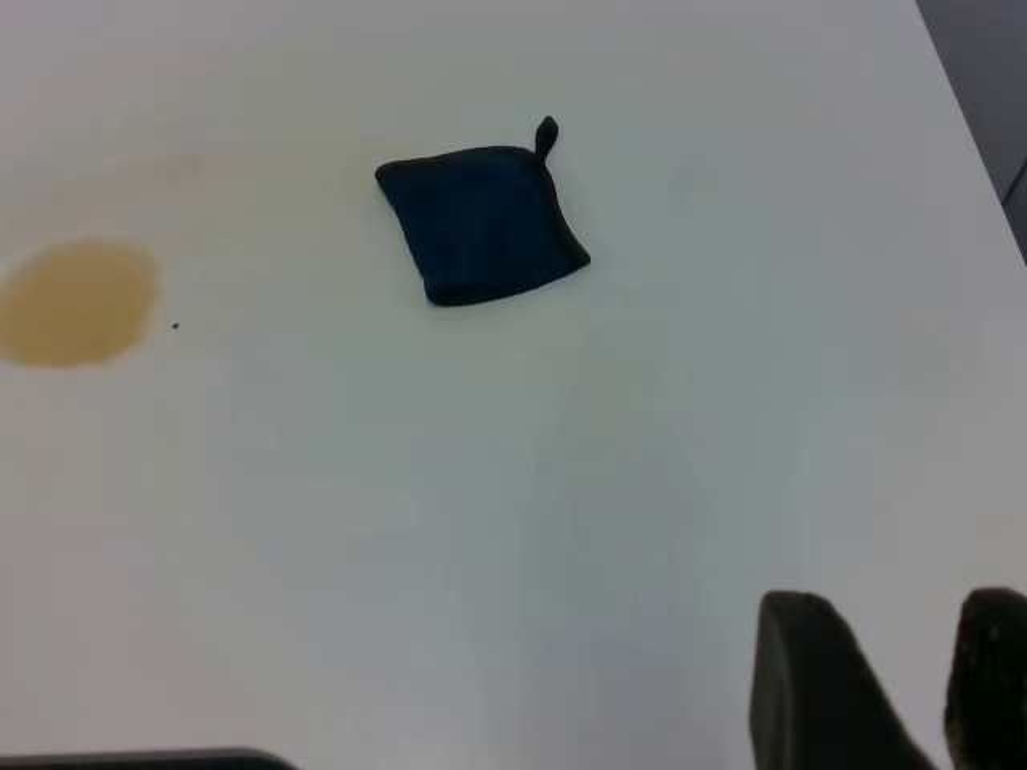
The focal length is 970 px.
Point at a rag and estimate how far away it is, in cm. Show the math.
Pixel: (480, 225)
Opposite edges: (406, 242), (557, 198)
Size in pixels = √((557 - 406)² + (242 - 198)²) = 157 px
Actual size ≈ 10.1 cm
Distance from the camera = focal length × actual size / size in pixels = 970 × 10.1 / 157 = 62.4 cm
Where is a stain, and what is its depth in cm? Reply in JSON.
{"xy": [79, 299], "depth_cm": 59.2}
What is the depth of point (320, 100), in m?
0.683
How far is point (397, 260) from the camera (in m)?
0.607
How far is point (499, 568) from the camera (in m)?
0.499
